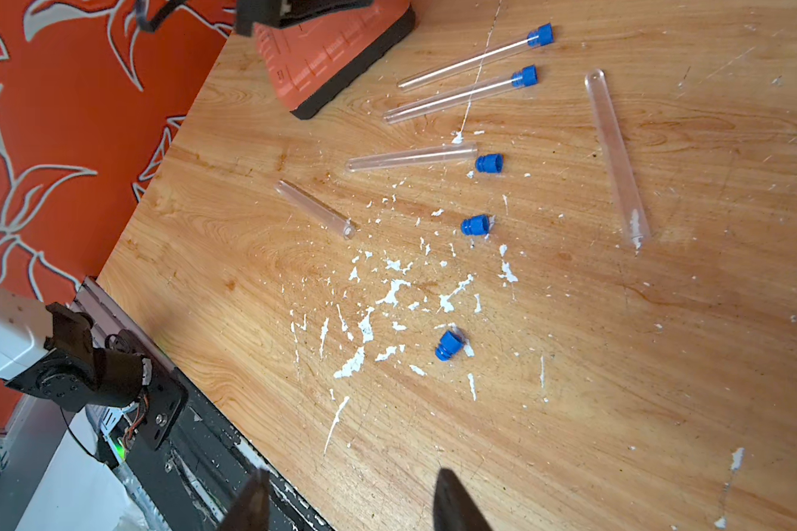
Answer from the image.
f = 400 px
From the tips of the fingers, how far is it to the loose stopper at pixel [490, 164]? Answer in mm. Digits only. 315
